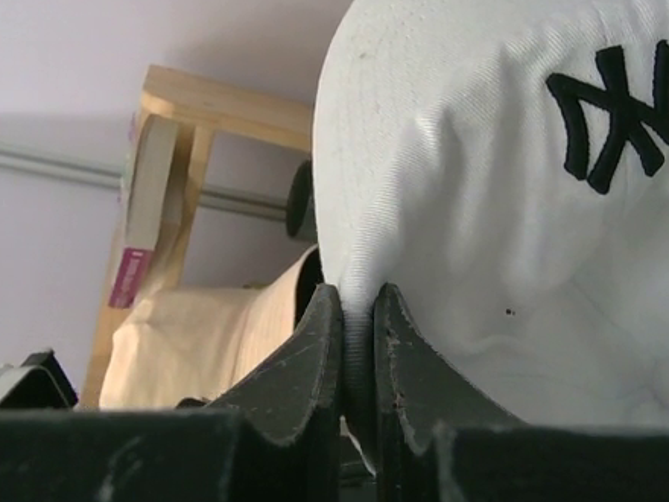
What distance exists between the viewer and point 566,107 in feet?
0.49

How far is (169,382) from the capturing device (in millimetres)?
423

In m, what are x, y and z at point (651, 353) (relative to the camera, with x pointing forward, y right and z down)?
(0.194, 0.107, 0.035)

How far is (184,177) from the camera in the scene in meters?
0.55

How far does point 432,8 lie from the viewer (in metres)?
0.16

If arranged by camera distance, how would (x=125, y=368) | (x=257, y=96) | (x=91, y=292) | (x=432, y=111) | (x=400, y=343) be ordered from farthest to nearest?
(x=91, y=292), (x=257, y=96), (x=125, y=368), (x=432, y=111), (x=400, y=343)

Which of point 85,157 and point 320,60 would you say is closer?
point 320,60

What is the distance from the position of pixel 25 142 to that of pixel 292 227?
0.46 metres

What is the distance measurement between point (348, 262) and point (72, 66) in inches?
27.84

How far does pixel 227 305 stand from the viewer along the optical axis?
46.9 centimetres

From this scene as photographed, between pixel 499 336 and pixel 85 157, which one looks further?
pixel 85 157

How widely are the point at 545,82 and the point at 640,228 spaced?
68mm

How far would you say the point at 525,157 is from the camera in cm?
15.5

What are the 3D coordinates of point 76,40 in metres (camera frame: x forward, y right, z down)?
(0.685, -0.293, -0.241)

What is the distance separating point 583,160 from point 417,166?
2.04 inches

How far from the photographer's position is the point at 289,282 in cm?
42.3

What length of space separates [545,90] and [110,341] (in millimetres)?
753

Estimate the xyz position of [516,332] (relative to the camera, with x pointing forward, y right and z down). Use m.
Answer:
(0.184, 0.057, 0.025)

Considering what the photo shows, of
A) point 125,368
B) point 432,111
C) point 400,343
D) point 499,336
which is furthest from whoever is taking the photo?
point 125,368

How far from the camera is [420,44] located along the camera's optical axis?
0.15 metres

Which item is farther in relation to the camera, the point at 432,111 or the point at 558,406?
the point at 558,406

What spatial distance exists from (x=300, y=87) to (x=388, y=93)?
620mm

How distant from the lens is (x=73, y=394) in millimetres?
219
